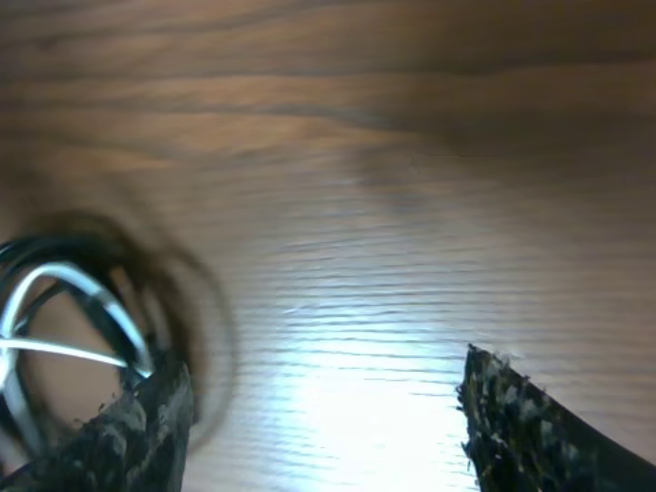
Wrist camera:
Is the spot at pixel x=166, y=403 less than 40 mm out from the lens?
No

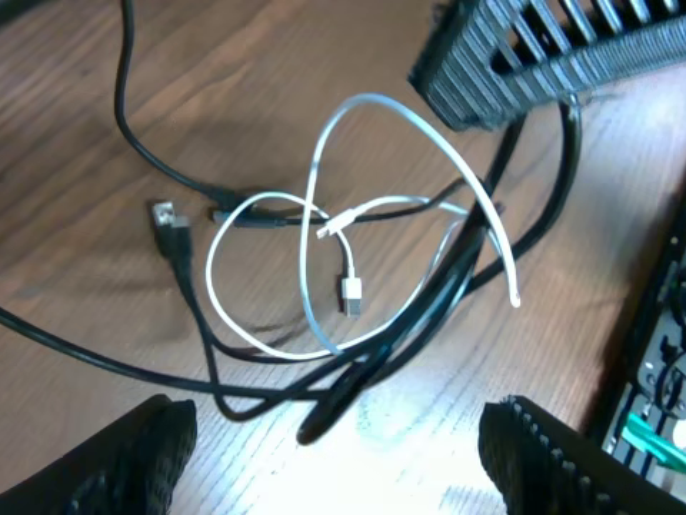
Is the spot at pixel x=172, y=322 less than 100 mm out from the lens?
No

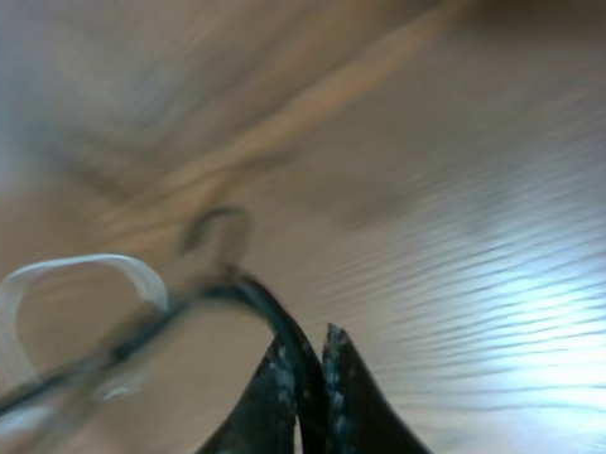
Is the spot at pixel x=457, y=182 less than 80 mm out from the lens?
No

